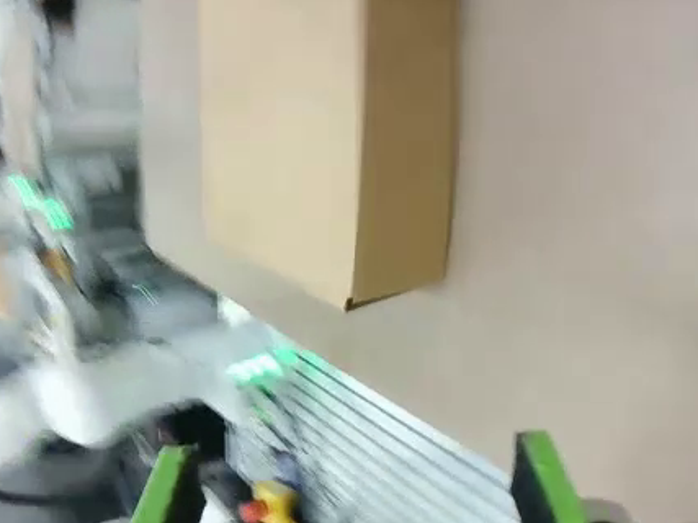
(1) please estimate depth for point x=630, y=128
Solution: 13.8 inches
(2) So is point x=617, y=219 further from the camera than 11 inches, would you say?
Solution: yes
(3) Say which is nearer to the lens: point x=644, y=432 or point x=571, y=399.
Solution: point x=644, y=432
